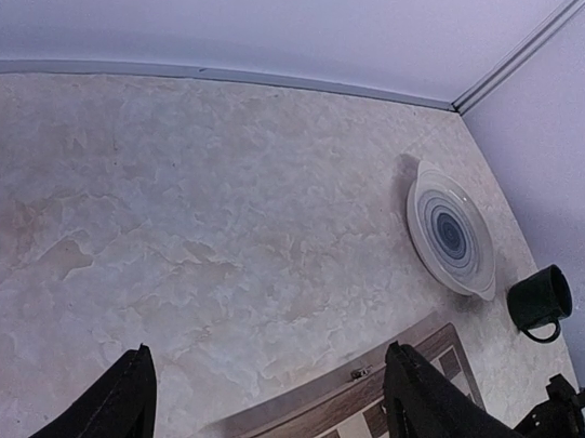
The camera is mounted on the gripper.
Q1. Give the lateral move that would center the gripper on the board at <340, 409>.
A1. Roughly 6.1 centimeters right for the board at <340, 409>.

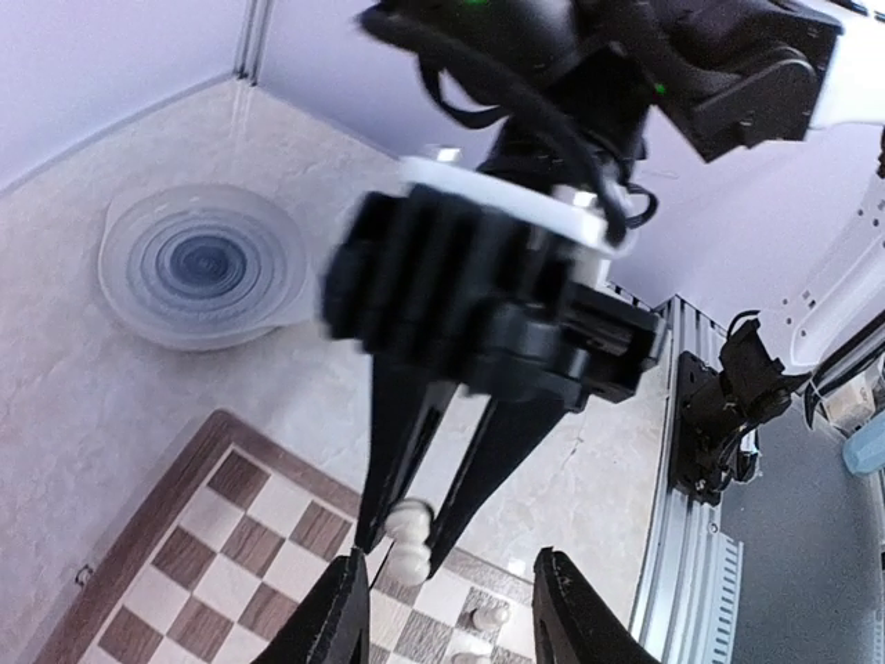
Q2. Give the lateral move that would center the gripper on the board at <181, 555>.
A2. Roughly 15.2 centimeters left for the board at <181, 555>.

